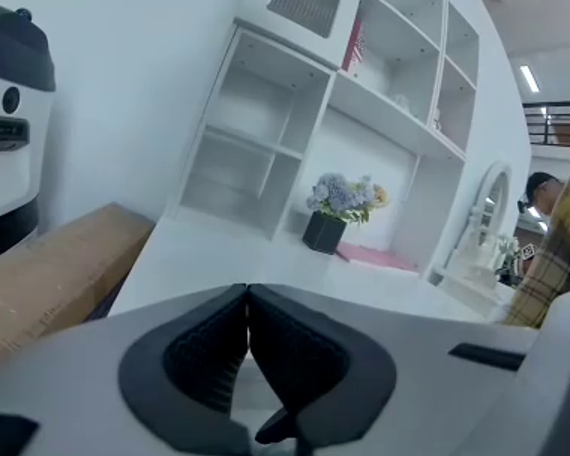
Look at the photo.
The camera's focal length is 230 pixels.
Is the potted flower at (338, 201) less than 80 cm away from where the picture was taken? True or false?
true

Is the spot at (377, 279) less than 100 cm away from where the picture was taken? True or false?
true

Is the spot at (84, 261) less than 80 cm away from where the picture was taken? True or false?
true

